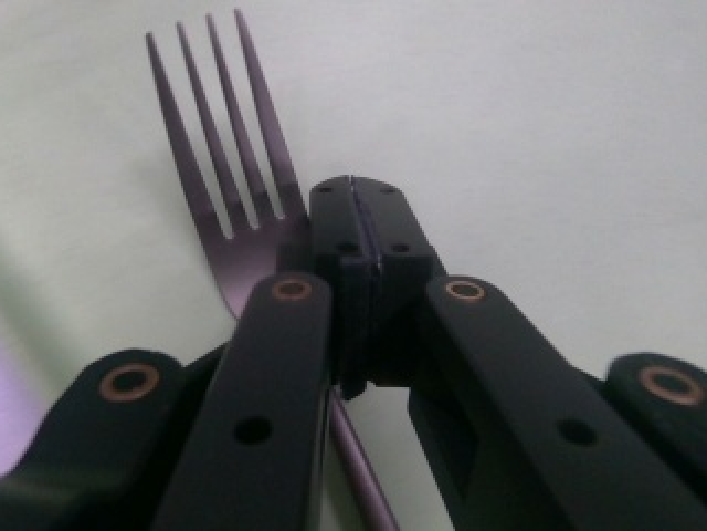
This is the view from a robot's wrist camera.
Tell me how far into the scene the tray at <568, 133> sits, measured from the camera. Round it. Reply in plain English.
From the look of it, the tray at <568, 133> is 13 centimetres from the camera.
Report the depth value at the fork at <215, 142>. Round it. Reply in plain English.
The fork at <215, 142> sits 10 centimetres from the camera.
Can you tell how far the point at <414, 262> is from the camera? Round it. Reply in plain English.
Along the camera's viewing axis, the point at <414, 262> is 8 centimetres out.
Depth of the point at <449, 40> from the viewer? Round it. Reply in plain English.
In this image, the depth of the point at <449, 40> is roughly 12 centimetres.
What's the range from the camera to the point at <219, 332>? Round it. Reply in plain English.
The picture puts the point at <219, 332> at a depth of 10 centimetres.
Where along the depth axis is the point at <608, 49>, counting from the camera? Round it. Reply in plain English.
From the look of it, the point at <608, 49> is 13 centimetres from the camera.
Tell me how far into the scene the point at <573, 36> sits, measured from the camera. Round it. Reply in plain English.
From the lens, the point at <573, 36> is about 13 centimetres away.
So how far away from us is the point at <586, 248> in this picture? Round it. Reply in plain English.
The point at <586, 248> sits 13 centimetres from the camera.
